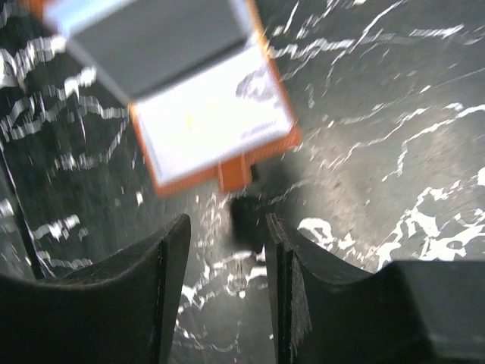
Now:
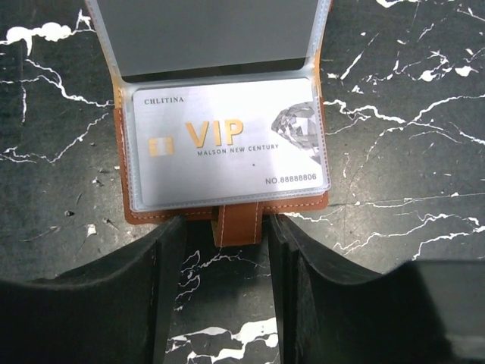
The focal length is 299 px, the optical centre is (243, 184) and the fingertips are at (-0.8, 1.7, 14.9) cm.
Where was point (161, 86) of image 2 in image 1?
[155, 92]
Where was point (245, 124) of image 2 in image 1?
[215, 101]
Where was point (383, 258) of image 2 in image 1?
[369, 165]
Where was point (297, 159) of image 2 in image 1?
[261, 110]
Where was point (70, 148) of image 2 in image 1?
[114, 150]
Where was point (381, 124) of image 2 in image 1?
[331, 54]
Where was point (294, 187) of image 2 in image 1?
[265, 134]
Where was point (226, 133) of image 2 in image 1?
[203, 111]
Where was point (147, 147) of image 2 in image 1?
[156, 139]
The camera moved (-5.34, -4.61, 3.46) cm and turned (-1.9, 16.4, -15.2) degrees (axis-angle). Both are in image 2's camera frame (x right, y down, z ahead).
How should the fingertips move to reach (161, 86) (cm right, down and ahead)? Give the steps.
Match in image 1: (155, 92)
Lens distortion: small
Corrected for the turn = (155, 92) rotated by (1.9, -16.4, 15.2) degrees = (84, 34)
Parallax in x = 84 - 161 = -77 px
Pixels from centre = 84 - 243 = -159 px
Depth = (focal length × move right - pixels from centre × move ahead) / parallax = (299 × (-5.34) - (-159) × 3.46) / (-77) = (-1596.66 - (-550.14)) / (-77) = -1046.52 / (-77) = 13.6 cm
Right of the camera = (x - centre x) × depth / focal length = (161 - 243) × 13.6 / 299 = -3.7 cm
Down from the camera = (y - centre y) × depth / focal length = (86 - 184) × 13.6 / 299 = -4.5 cm
From the fingertips = (right, down, depth) - fingertips = (-3.7, -4.5, 13.6) - (-0.8, 1.7, 14.9) = (-2.9, -6.2, -1.3) cm
Would the fingertips close on that exact spot? no
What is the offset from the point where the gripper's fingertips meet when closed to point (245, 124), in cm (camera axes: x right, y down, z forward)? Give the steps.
Match in image 1: (215, 101)
Lens distortion: small
Corrected for the turn = (215, 101) rotated by (1.9, -16.4, 15.2) degrees = (151, 68)
Parallax in x = 151 - 245 = -94 px
Pixels from centre = 151 - 243 = -92 px
Depth = (focal length × move right - pixels from centre × move ahead) / parallax = (299 × (-5.34) - (-92) × 3.46) / (-94) = (-1596.66 - (-318.32)) / (-94) = -1278.34 / (-94) = 13.6 cm
Right of the camera = (x - centre x) × depth / focal length = (245 - 243) × 13.6 / 299 = 0.1 cm
Down from the camera = (y - centre y) × depth / focal length = (124 - 184) × 13.6 / 299 = -2.7 cm
From the fingertips = (right, down, depth) - fingertips = (0.1, -2.7, 13.6) - (-0.8, 1.7, 14.9) = (0.9, -4.4, -1.3) cm
Would the fingertips close on that exact spot? no
